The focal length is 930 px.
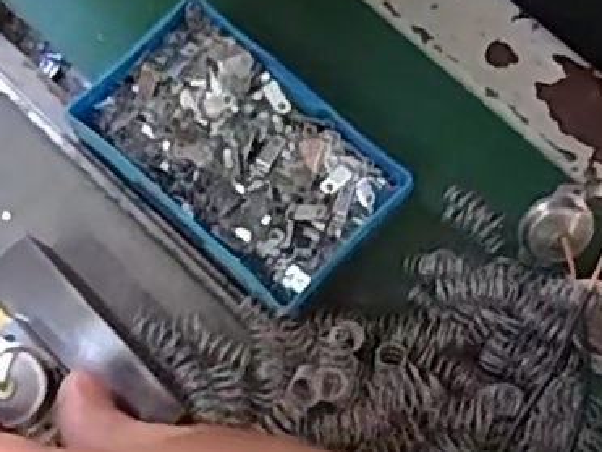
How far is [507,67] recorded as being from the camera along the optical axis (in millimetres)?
370

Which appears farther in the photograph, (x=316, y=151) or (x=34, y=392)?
(x=316, y=151)

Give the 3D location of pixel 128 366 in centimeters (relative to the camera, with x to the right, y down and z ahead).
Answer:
(-5.5, 4.5, 29.9)

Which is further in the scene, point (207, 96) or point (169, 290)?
point (207, 96)

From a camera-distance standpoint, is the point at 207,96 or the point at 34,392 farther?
the point at 207,96

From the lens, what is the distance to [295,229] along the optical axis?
34.8 cm

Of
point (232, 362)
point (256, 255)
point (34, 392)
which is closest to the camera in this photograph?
point (34, 392)

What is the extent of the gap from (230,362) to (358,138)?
9.8cm

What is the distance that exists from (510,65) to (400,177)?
0.070 metres

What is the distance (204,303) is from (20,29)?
162 millimetres

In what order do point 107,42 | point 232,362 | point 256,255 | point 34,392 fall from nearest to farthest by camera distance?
point 34,392 < point 232,362 < point 256,255 < point 107,42

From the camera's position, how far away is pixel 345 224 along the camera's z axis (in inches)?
13.62

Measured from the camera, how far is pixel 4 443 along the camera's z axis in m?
0.238

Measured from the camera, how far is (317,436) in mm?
296

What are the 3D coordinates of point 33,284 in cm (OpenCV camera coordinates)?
(-8.7, 1.9, 30.8)

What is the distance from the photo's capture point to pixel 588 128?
14.32 inches

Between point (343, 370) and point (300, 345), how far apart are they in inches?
0.67

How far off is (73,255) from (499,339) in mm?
153

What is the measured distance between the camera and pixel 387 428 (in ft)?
0.990

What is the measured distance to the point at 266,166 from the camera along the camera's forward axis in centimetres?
35.8

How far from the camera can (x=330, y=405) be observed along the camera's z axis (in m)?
0.302

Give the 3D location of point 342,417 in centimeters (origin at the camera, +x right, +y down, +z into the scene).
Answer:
(1.3, 6.2, 30.0)

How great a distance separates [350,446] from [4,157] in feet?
0.543
